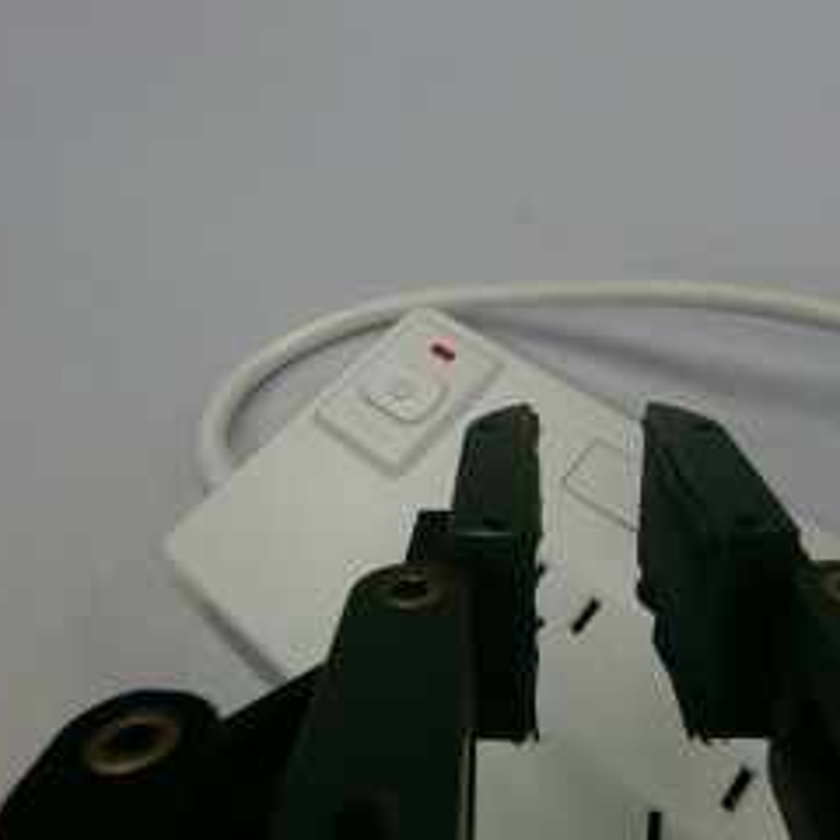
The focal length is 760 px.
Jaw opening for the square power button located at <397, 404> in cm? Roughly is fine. 4 cm
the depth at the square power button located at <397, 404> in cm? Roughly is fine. 17 cm
